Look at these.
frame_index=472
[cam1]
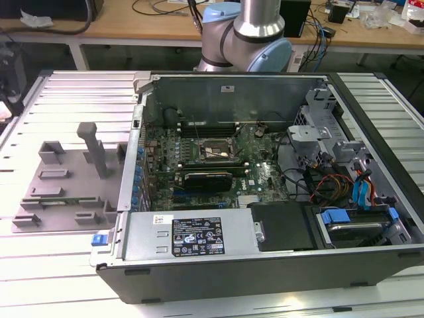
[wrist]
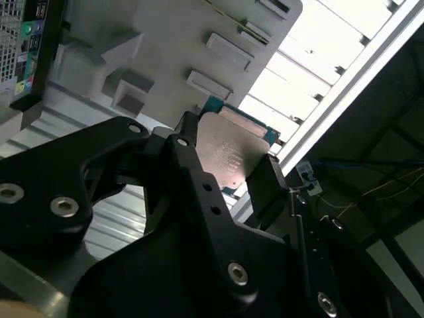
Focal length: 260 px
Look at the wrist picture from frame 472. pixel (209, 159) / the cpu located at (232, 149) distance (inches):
0.6
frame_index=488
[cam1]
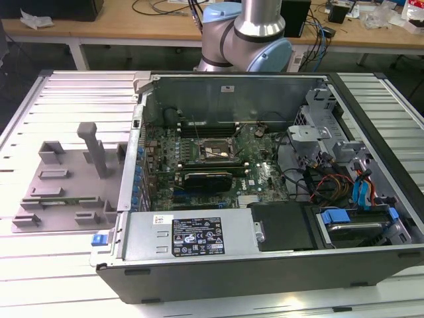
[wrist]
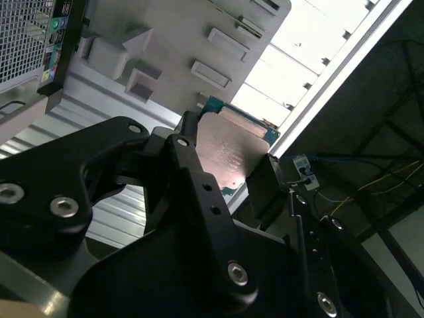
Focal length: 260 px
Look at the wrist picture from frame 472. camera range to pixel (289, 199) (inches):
4.6
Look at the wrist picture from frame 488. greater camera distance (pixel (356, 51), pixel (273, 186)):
pixel (356, 51)
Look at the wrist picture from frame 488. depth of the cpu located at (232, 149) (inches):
5.8
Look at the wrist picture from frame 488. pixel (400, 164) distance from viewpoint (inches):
56.5
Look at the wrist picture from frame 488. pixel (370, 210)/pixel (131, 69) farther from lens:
pixel (370, 210)
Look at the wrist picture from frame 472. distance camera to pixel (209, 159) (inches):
5.9
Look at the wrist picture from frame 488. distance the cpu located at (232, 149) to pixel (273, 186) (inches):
1.2
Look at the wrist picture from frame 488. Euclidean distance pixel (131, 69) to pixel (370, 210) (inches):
58.8
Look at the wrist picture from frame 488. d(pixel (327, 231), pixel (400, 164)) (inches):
65.5
